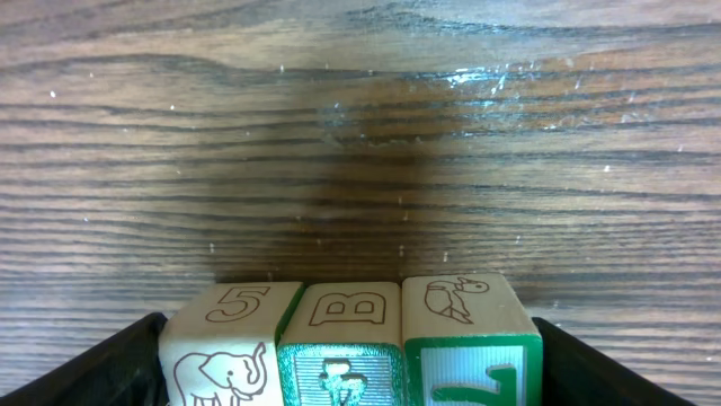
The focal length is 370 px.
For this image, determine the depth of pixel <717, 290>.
About 10.1 cm from the camera.

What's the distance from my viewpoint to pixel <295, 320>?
It's about 8.9 cm away.

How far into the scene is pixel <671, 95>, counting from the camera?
Its depth is about 9.1 cm.

